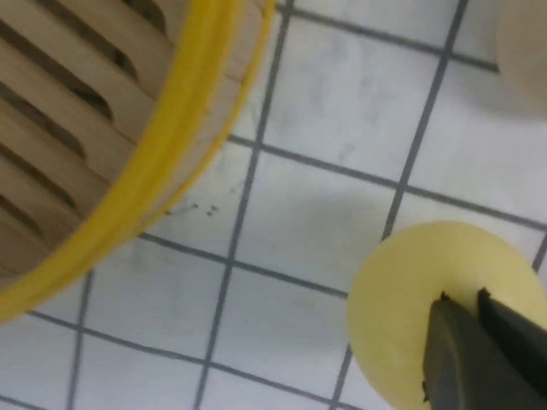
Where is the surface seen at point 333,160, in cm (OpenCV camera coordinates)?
(2.0, -1.4, 17.0)

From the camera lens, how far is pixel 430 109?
16.4cm

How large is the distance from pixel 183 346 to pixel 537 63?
0.144 m

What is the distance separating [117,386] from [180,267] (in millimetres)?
55

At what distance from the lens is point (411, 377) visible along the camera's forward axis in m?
0.116

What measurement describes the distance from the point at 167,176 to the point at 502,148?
4.34 inches

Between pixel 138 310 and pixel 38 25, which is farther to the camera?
pixel 138 310

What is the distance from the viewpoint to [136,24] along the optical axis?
138 millimetres

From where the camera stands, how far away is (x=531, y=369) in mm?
86

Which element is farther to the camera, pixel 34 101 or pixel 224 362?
pixel 224 362

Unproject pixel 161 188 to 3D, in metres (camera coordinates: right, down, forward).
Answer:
(-0.024, -0.004, 0.112)

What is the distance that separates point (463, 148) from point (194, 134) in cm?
9.4

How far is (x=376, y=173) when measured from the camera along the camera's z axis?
0.170 meters

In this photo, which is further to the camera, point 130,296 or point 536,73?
point 130,296

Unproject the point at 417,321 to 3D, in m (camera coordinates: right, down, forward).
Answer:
(0.032, 0.026, 0.115)

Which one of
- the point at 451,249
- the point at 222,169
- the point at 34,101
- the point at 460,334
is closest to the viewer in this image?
the point at 460,334

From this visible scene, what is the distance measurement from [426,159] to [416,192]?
0.036 feet

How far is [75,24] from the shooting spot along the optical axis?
142mm

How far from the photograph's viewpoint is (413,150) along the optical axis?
0.168 m

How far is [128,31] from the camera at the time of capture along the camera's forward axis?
139mm

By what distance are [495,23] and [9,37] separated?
141mm

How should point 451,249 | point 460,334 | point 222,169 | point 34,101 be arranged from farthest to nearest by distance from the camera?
point 222,169 > point 34,101 > point 451,249 > point 460,334

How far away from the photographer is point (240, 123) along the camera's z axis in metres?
0.170
